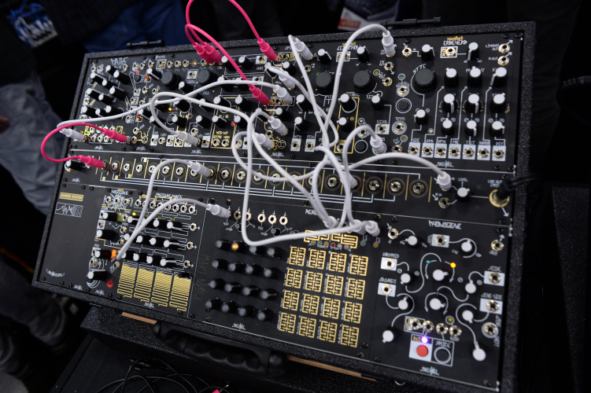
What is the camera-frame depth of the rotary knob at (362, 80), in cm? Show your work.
Opposite edges: (363, 70), (363, 92)
Physical size parallel to the image plane ≈ 2.2 cm
Size in the image = 92 − 70 = 22 px
Focal length ≈ 390 px
Distance = focal length × physical size ÷ size in the image = 390 × 2.2 ÷ 22 = 39.0 cm
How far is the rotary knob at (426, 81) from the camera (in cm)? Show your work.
Opposite edges: (425, 68), (425, 92)
Physical size parallel to the image plane ≈ 2.2 cm
Size in the image = 92 − 68 = 24 px
Distance = focal length × physical size ÷ size in the image = 390 × 2.2 ÷ 24 = 35.8 cm
